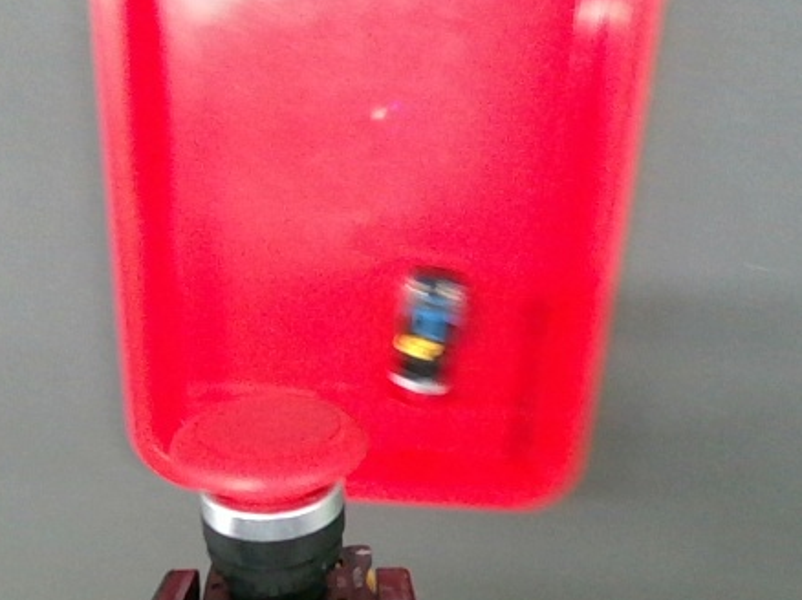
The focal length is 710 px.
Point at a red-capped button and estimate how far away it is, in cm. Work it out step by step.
Position in the image: (264, 450)
Opposite edges: (181, 480), (353, 422)
Size in pixels = √((353 - 181)² + (480 - 422)²) = 182 px
Physical size ≈ 3.7 cm
Distance from the camera = focal length · physical size / size in pixels = 710 · 3.7 / 182 = 14.4 cm
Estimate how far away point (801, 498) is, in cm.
42.9
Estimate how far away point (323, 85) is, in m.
0.369
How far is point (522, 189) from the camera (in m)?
0.378
